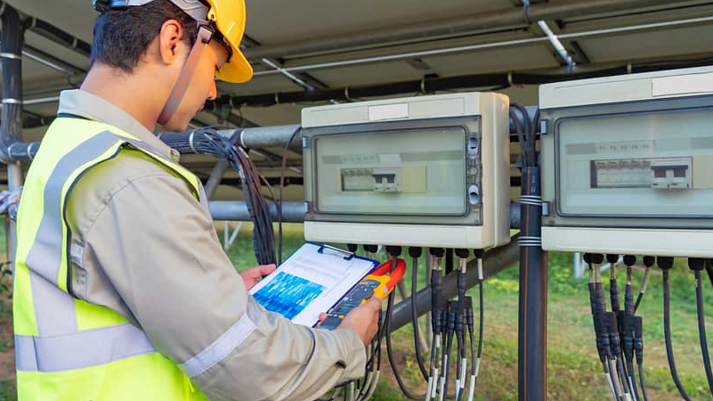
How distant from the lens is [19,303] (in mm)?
862

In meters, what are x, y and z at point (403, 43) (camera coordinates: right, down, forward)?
(0.22, -0.73, 2.63)

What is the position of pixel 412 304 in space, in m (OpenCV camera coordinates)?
(0.14, 0.26, 1.42)

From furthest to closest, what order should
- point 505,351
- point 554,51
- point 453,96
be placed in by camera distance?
point 505,351 → point 554,51 → point 453,96

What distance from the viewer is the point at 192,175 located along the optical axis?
89 centimetres

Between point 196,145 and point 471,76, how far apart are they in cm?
163

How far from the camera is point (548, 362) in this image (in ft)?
11.9

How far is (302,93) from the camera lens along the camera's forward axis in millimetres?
3375

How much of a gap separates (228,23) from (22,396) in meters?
0.68

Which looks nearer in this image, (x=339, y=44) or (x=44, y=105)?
(x=339, y=44)

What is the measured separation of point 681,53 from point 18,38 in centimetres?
309

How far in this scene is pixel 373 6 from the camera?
7.78ft

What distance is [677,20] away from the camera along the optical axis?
2142mm

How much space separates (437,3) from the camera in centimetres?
227

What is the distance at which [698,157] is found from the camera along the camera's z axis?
1.03 meters

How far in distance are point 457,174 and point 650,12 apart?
4.67 ft

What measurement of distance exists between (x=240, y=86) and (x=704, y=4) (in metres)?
2.55

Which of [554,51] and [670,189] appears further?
[554,51]

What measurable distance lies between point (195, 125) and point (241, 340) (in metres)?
3.83

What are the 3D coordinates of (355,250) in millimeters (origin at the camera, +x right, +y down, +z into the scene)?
(-2, 132, 1479)

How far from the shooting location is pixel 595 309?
1189mm

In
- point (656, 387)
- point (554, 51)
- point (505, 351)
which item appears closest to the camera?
point (554, 51)
